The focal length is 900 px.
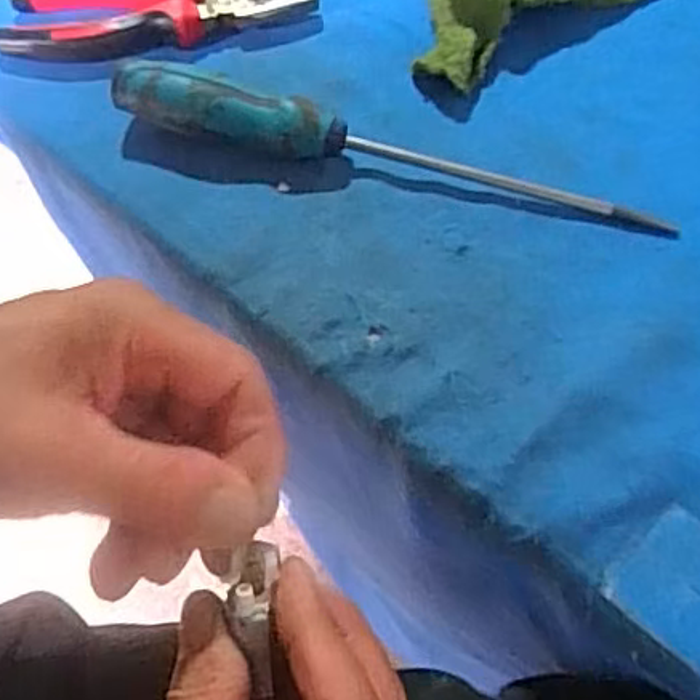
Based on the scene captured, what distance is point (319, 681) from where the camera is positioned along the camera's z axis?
0.262 metres

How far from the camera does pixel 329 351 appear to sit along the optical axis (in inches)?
13.89

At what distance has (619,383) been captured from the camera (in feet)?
1.108

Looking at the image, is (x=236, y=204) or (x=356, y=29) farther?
(x=356, y=29)

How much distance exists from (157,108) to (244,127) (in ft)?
0.133

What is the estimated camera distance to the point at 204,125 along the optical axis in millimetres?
390

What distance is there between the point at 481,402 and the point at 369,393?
0.137 ft

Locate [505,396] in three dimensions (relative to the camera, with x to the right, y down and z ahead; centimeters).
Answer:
(5.8, 1.6, 33.9)

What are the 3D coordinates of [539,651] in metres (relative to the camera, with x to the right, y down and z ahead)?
(0.073, 0.115, 0.367)

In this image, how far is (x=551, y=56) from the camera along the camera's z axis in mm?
427

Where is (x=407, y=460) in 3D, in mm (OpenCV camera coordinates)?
(21, 40, 338)

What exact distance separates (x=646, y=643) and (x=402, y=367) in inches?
4.82

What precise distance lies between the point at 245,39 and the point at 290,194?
4.20 inches

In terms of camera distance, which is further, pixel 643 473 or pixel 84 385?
pixel 643 473

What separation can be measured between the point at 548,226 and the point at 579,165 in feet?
0.132

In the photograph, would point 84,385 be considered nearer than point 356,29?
Yes

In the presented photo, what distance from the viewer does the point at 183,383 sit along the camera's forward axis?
279mm

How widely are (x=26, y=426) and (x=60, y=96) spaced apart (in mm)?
238

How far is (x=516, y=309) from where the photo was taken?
359 mm

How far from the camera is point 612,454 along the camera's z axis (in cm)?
32.5

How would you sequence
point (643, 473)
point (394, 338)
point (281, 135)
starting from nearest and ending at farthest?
point (643, 473), point (394, 338), point (281, 135)

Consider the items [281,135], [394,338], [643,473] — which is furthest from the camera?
[281,135]

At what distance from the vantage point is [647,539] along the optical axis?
0.311 metres
